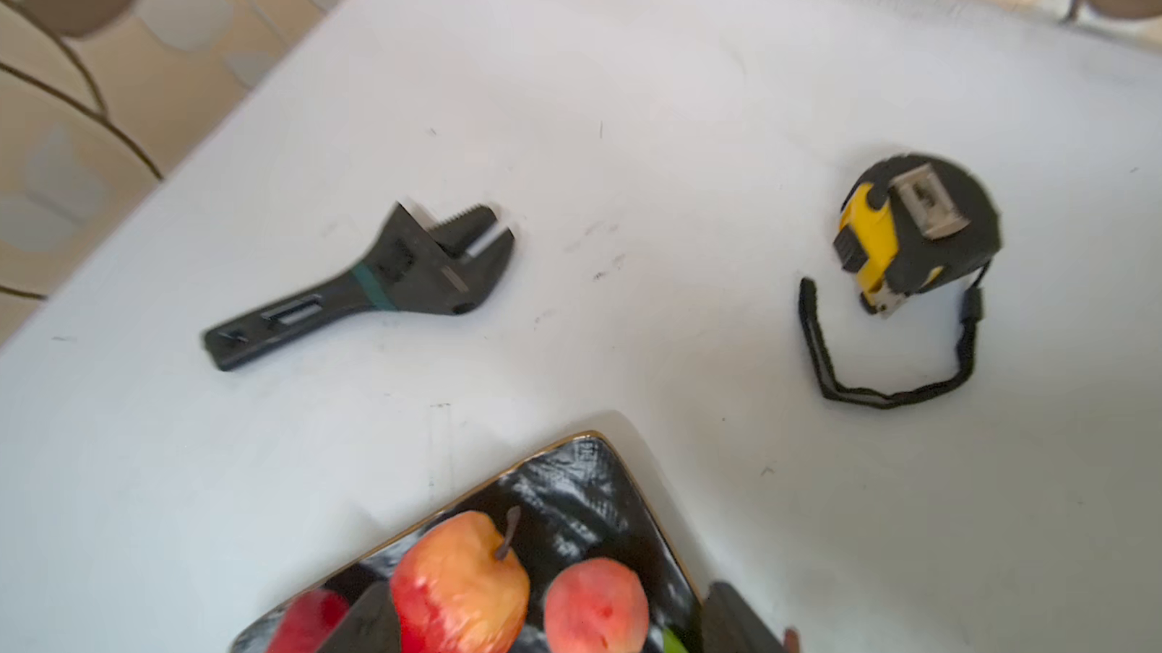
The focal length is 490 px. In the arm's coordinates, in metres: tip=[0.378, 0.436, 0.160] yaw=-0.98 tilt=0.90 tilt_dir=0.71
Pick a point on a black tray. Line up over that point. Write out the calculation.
Black tray: at (561, 484)
Going straight down, the gripper lands at: (583, 589)
Gap right in the image: about -0.011 m
Gap up in the image: about 0.040 m
Image right, in the arm's axes = (cos(yaw), sin(yaw)) = (cos(-0.98), sin(-0.98)) = (0.557, -0.830)
Image up, in the arm's axes = (-sin(yaw), cos(yaw)) = (0.830, 0.557)
Move = gap right * image right + gap up * image up = -0.011 * (0.557, -0.830) + 0.040 * (0.830, 0.557) = (0.027, 0.031) m
Target = tip + move = (0.378, 0.436) + (0.027, 0.031) = (0.405, 0.467) m
Length of the move = sqrt(0.027^2 + 0.031^2) = 0.041 m
Lined up before the move (within 0.02 m)? 0.041 >= 0.02, so no
